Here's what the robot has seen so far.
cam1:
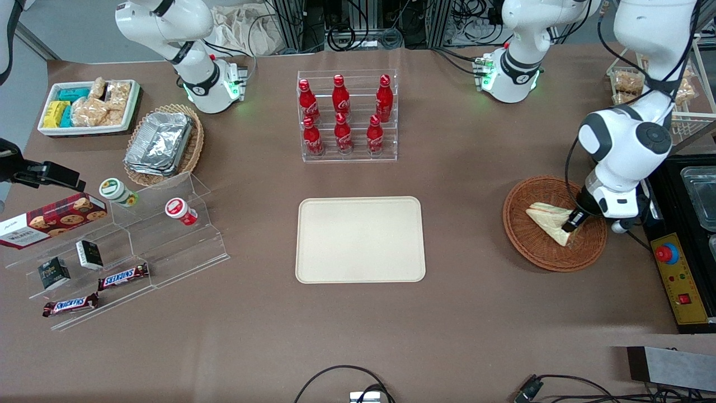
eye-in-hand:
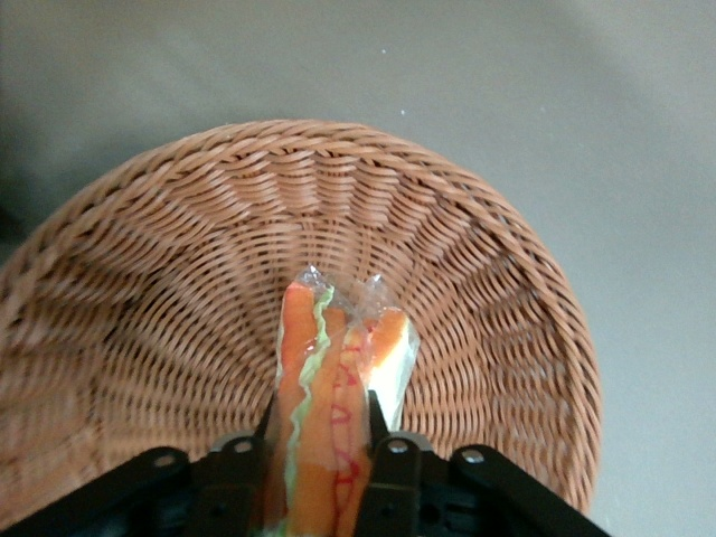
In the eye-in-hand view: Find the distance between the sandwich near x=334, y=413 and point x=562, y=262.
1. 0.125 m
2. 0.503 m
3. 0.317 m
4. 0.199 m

4

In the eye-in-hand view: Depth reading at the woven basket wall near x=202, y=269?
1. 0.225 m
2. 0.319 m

1

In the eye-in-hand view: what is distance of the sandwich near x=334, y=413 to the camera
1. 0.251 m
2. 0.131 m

2

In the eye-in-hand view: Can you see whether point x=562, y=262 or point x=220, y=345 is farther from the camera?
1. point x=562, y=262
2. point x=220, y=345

1

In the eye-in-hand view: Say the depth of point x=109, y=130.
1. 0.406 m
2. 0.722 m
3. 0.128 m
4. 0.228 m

4

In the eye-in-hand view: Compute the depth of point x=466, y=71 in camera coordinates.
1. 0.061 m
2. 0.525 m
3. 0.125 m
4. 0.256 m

4

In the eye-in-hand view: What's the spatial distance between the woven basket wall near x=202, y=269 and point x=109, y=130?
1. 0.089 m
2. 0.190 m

1

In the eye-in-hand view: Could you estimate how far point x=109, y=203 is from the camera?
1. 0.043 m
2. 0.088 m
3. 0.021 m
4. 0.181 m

4

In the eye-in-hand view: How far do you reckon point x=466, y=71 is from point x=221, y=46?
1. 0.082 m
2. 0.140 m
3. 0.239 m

2

